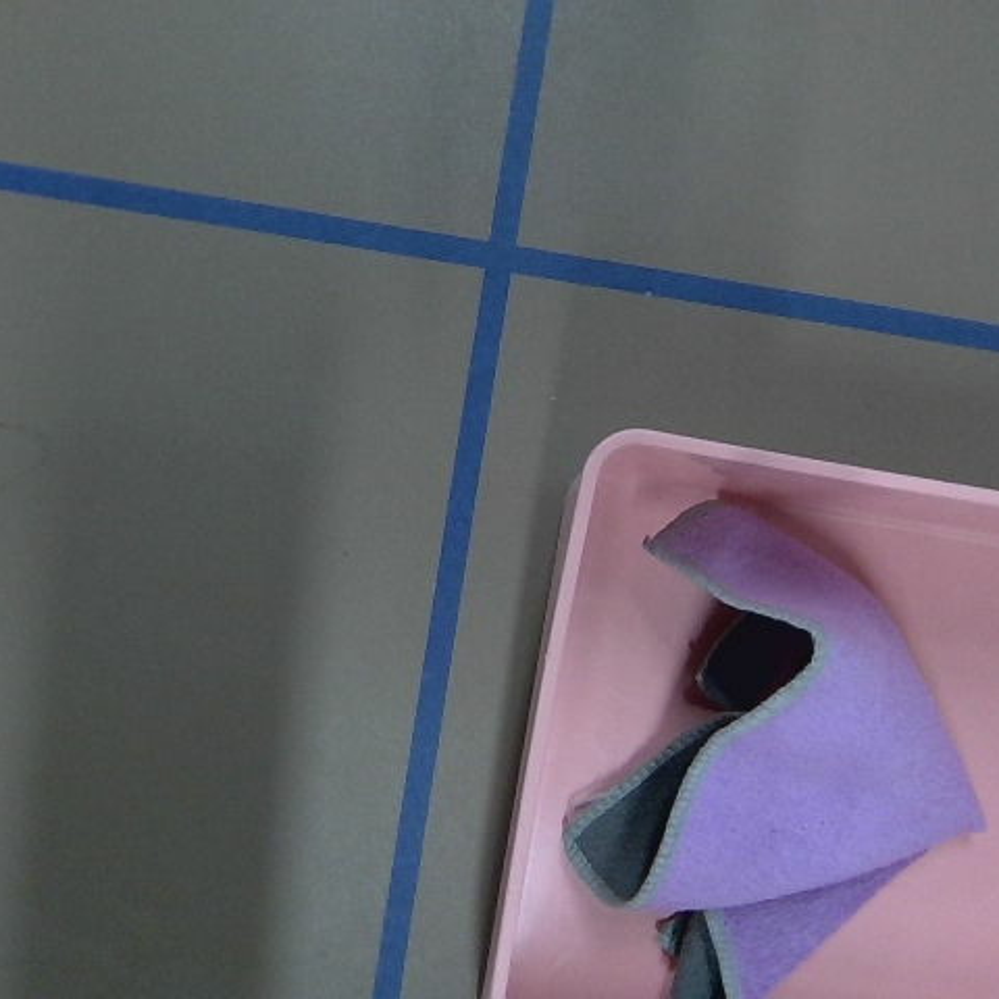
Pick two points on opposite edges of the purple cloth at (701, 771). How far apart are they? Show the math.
Physical size ~ 14.1 cm
Edge pixels: (578, 866), (893, 624)
Apparent size = sqrt((893 - 578)**2 + (866 - 624)**2) = 397 px
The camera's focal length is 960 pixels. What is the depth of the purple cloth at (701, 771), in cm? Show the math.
Depth = focal length * physical size / apparent size = 960 * 14.1 / 397 = 34.1 cm
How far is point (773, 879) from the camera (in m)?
0.327
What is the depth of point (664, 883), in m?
0.320
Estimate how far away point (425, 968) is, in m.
0.362
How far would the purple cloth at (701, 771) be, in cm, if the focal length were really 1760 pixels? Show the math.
Depth = focal length * physical size / apparent size = 1760 * 14.1 / 397 = 62.5 cm
